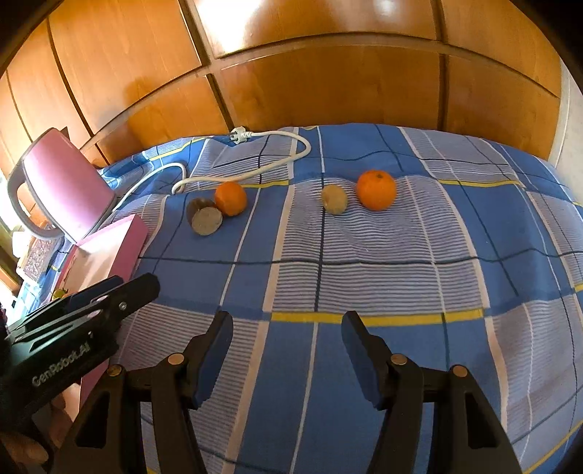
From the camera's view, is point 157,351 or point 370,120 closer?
point 157,351

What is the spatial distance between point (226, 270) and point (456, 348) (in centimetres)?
19.2

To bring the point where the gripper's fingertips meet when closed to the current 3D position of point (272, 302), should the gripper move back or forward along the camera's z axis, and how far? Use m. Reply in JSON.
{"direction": "forward", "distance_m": 0.034}

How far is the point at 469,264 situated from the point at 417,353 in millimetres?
88

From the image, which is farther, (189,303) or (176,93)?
(176,93)

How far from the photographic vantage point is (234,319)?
16.0 cm

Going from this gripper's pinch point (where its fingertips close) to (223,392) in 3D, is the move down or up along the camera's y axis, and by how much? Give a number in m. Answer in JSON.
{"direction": "down", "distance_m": 0.056}

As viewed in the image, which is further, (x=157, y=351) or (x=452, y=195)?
(x=452, y=195)

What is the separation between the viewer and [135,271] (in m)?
0.215

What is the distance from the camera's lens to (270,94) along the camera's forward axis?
30.1cm

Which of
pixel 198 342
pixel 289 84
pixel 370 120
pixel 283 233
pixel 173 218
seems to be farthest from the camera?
pixel 370 120

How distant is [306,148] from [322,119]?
0.109m

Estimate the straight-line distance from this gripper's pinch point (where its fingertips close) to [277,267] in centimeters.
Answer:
5.9

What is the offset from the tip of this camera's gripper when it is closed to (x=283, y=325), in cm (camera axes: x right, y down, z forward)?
(-0.4, 1.3, 2.1)

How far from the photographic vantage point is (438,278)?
0.141m

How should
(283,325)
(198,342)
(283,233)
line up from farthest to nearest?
(283,233) > (283,325) > (198,342)

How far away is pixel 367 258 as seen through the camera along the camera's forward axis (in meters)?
0.168

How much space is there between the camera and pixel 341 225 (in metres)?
0.193

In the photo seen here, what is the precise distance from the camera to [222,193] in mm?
221

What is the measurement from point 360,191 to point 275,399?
17.9cm

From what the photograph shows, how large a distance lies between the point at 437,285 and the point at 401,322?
0.140 ft

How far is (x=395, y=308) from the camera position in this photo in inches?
5.43

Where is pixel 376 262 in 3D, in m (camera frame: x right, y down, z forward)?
(0.069, 0.006, 0.164)

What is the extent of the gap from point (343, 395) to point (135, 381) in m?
0.111

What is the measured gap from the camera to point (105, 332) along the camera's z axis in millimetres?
66

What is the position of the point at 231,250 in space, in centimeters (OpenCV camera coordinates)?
(-5.1, -0.3, 20.4)

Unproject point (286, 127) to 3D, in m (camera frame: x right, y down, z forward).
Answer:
(0.000, -0.205, 0.322)
